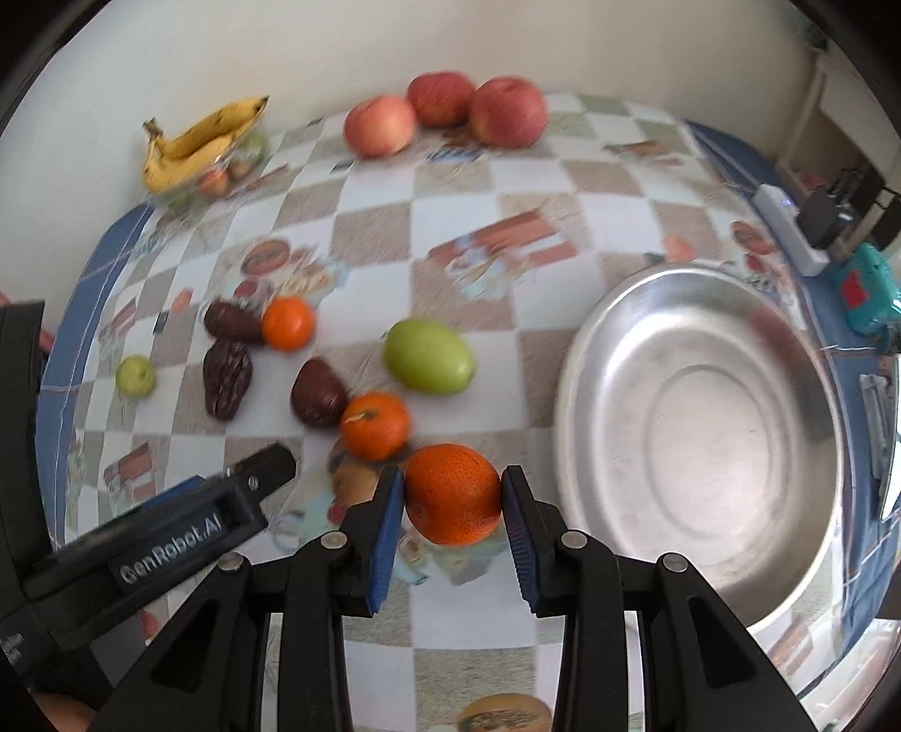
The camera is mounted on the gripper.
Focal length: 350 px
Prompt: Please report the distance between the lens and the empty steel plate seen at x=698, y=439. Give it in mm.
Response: Approximately 165 mm.

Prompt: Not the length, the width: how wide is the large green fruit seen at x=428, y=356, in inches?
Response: Around 1.9 in across.

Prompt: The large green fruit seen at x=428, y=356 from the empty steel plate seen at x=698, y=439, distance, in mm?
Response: I get 164 mm.

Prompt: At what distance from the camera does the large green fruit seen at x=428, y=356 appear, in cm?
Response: Roughly 16.5 cm.

